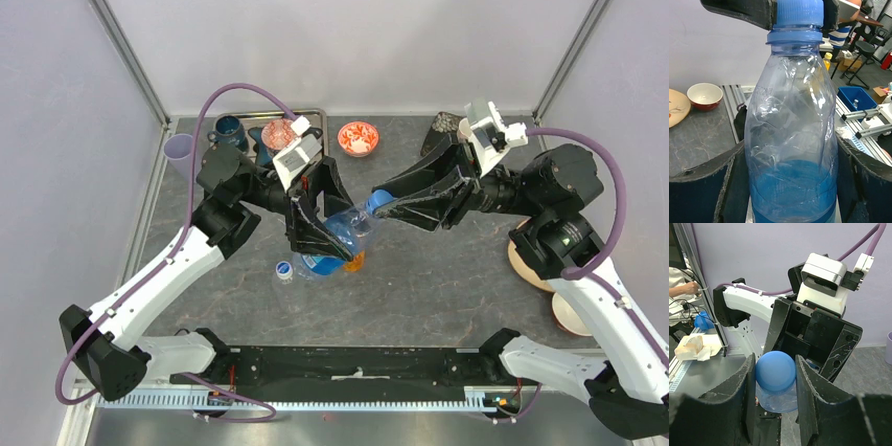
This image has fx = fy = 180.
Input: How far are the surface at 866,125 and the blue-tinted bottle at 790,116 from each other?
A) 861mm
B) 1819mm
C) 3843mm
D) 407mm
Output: A)
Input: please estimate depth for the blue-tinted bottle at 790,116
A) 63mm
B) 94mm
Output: B)
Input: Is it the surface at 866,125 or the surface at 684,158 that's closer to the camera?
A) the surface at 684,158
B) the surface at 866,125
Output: A)
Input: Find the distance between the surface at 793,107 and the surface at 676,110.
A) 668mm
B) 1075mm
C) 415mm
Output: A)
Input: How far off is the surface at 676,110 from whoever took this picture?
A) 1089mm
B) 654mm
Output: B)
